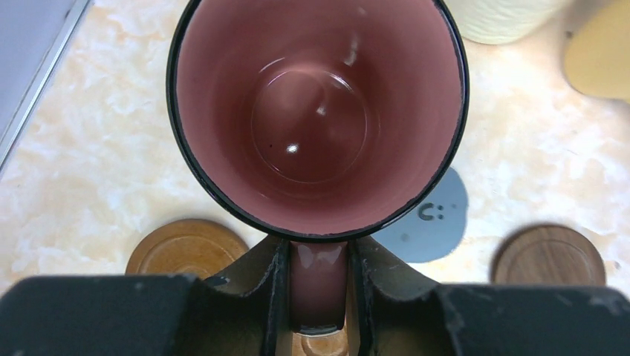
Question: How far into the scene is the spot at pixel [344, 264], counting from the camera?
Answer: roughly 4.2in

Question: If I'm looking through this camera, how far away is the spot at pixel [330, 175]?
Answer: roughly 6.0in

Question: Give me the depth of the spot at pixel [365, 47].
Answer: roughly 4.8in

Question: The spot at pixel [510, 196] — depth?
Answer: roughly 10.3in

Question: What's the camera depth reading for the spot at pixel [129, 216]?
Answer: roughly 10.6in

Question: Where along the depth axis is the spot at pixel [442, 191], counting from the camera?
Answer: roughly 10.3in

